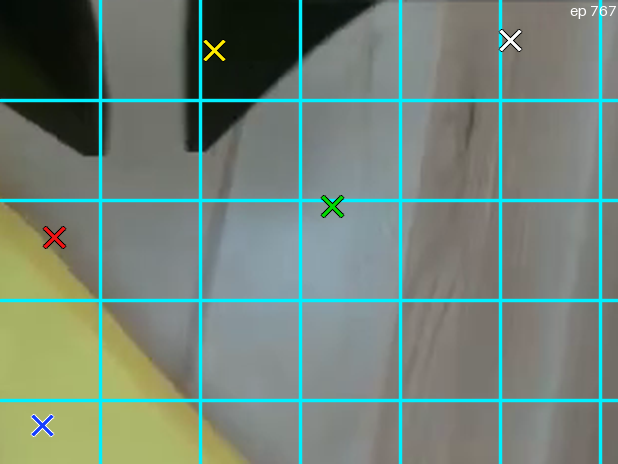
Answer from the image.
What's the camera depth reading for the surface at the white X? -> 16.0 centimetres from the camera.
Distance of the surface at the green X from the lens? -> That's 14.4 centimetres.
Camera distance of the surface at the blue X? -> Estimated at 12.3 centimetres.
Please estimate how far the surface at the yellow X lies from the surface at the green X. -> About 7.9 centimetres.
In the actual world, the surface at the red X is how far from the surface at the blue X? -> Around 3.8 centimetres.
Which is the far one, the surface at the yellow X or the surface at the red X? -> Probably the surface at the red X.
